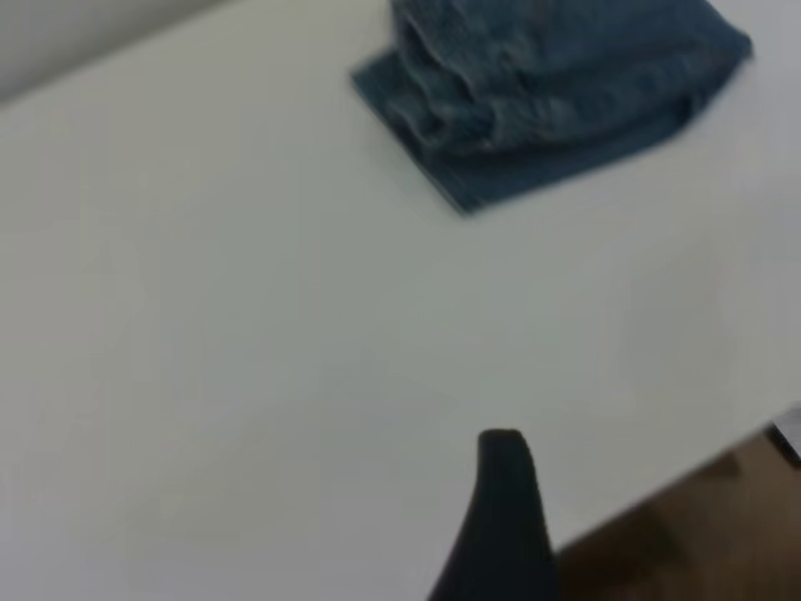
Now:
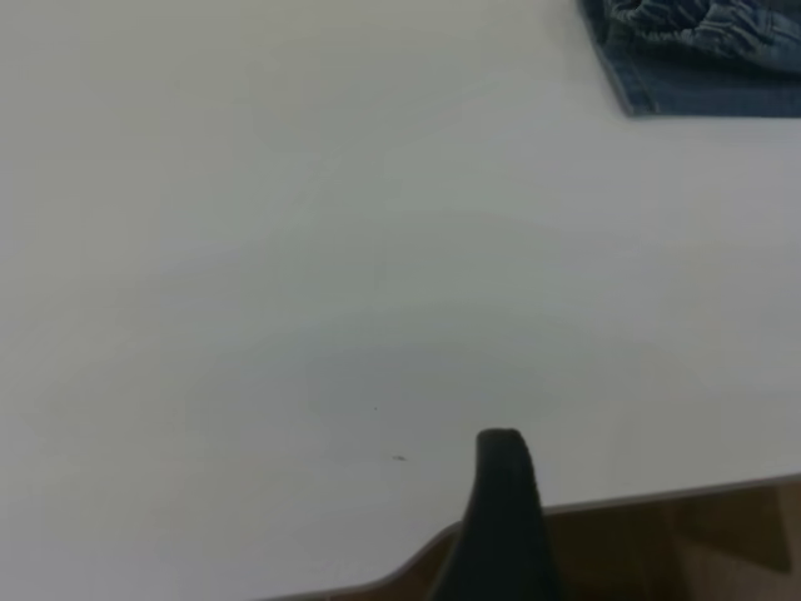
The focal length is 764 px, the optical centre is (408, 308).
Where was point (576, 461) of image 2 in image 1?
hidden
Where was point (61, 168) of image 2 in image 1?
out of view
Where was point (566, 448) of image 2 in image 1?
hidden
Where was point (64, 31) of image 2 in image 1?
out of view
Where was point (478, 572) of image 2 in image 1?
on the gripper
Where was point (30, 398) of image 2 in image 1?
out of view
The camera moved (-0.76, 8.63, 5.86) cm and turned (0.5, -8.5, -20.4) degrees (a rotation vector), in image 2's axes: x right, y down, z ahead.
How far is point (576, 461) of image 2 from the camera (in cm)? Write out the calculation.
In image 1: hidden, so can't triangulate
Depth by eye ≈ 36.2 cm
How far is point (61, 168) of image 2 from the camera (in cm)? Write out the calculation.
In image 1: out of view, so can't triangulate
Depth by eye ≈ 43.6 cm
